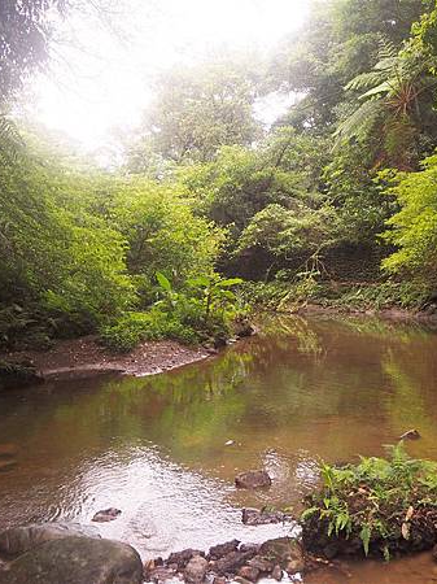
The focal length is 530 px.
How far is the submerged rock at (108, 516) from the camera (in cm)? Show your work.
Opposite edges: (91, 519), (121, 511)
Actual span ≈ 25.4 cm
Span in pixels = √((121 - 91)² + (519 - 511)²) = 31 px
Distance from the camera = focal length · actual span / span in pixels = 530 · 25.4 / 31 = 434.3 cm
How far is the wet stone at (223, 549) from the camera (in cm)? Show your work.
Opposite edges: (207, 555), (240, 542)
Actual span ≈ 24.4 cm
Span in pixels = √((240 - 207)² + (555 - 542)²) = 35 px
Distance from the camera = focal length · actual span / span in pixels = 530 · 24.4 / 35 = 369.5 cm
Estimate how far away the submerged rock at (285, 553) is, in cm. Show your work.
Opposite edges: (258, 553), (304, 553)
Actual span ≈ 30.1 cm
Span in pixels = 304 - 258 = 46 px
Distance from the camera = focal length · actual span / span in pixels = 530 · 30.1 / 46 = 346.8 cm
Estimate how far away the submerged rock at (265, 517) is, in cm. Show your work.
Opposite edges: (240, 516), (290, 516)
Actual span ≈ 38.8 cm
Span in pixels = 290 - 240 = 50 px
Distance from the camera = focal length · actual span / span in pixels = 530 · 38.8 / 50 = 411.3 cm
